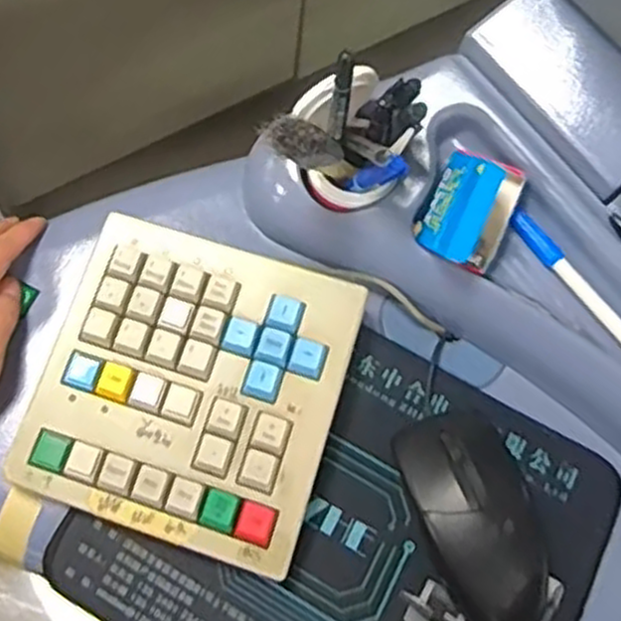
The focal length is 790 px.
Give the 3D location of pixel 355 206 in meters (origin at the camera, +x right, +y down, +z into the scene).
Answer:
(0.026, -0.061, 0.454)

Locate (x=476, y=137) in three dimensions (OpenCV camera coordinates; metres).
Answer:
(0.096, -0.100, 0.455)

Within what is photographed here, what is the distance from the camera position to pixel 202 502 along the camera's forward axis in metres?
0.41

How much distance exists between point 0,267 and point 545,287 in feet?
1.01

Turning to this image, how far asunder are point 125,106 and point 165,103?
2.31 inches

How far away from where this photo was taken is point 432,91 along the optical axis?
0.46m

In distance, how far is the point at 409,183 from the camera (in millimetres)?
455

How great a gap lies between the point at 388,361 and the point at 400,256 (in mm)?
62

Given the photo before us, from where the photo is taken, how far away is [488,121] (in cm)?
44.9

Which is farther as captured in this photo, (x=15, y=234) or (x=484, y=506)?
(x=15, y=234)

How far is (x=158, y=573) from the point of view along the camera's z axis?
42.5 cm

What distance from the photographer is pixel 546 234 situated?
0.45 m

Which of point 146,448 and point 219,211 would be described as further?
point 219,211

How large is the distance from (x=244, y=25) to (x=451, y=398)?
721mm

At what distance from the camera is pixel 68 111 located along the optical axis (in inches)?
38.10

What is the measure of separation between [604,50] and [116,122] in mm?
738

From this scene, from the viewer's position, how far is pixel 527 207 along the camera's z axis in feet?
1.48

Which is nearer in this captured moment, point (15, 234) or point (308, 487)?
point (308, 487)

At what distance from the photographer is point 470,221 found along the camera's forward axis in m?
0.41

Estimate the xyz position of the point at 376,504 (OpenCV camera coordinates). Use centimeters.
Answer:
(3.4, 10.2, 44.1)

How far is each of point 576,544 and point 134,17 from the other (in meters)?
0.75
